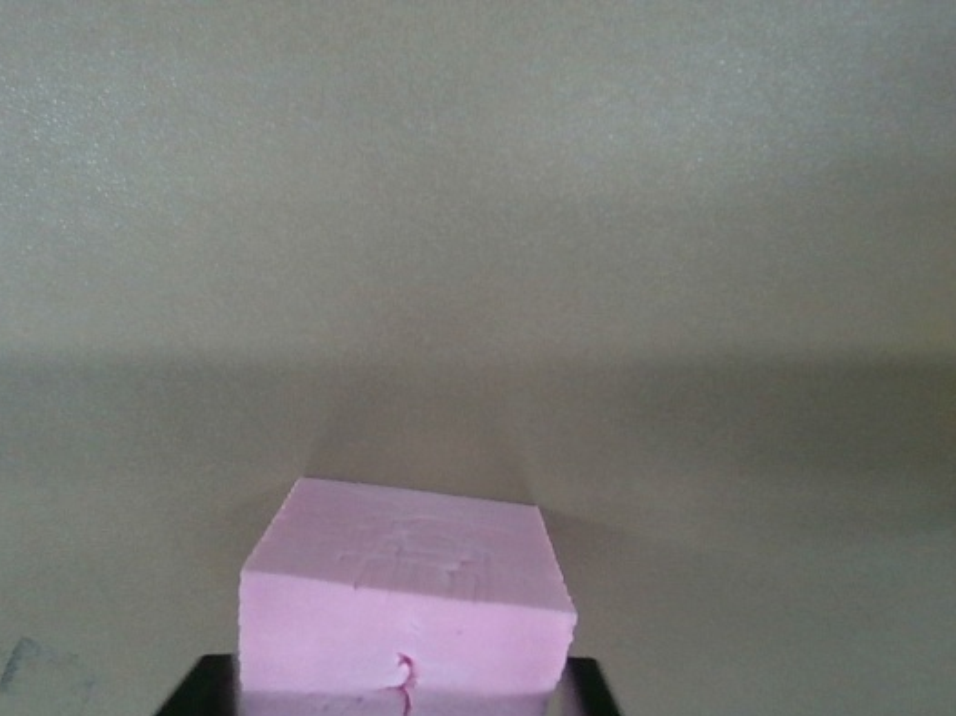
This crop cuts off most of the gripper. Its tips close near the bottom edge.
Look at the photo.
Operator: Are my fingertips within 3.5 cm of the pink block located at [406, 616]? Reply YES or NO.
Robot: NO
